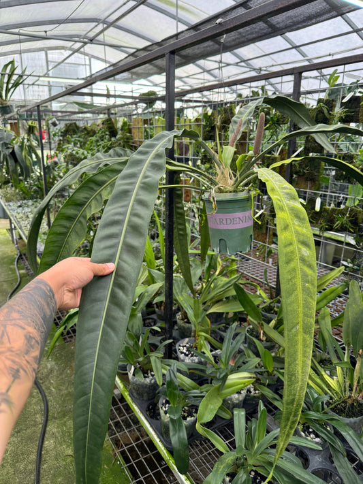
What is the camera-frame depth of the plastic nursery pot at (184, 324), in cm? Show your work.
Edges: (180, 311), (184, 338)
Real size across the line of sight ≈ 11.1 cm
Size in pixels = √((184 - 180)² + (338 - 311)²) = 27 px
Focal length ≈ 350 px
Depth = focal length × real size / size in pixels = 350 × 11.1 / 27 = 143.9 cm
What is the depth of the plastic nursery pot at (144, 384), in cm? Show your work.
Edges: (131, 366), (152, 399)
Real size across the line of sight ≈ 13.1 cm
Size in pixels = √((152 - 131)² + (399 - 366)²) = 39 px
Depth = focal length × real size / size in pixels = 350 × 13.1 / 39 = 117.6 cm
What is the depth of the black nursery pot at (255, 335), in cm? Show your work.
Edges: (246, 328), (273, 349)
Real size across the line of sight ≈ 13.2 cm
Size in pixels = √((273 - 246)² + (349 - 328)²) = 34 px
Depth = focal length × real size / size in pixels = 350 × 13.2 / 34 = 135.9 cm
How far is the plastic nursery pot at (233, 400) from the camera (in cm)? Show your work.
Edges: (223, 404), (246, 392)
Real size across the line of sight ≈ 8.1 cm
Size in pixels = √((246 - 223)² + (404 - 392)²) = 26 px
Depth = focal length × real size / size in pixels = 350 × 8.1 / 26 = 109.0 cm
